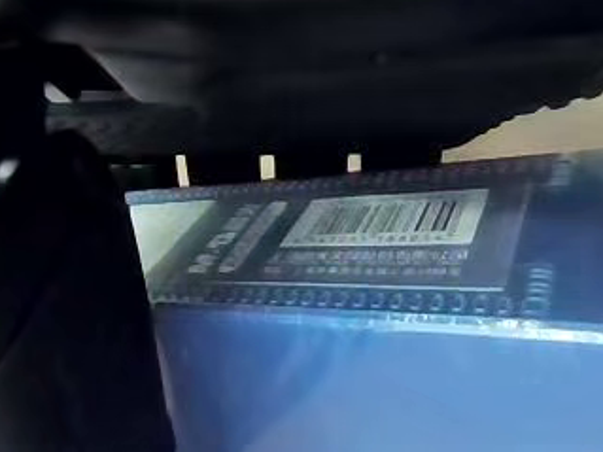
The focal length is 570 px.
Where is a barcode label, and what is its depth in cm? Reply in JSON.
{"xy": [416, 218], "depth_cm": 8.3}
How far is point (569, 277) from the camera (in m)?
0.066
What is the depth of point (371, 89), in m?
0.062
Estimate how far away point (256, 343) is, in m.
0.078
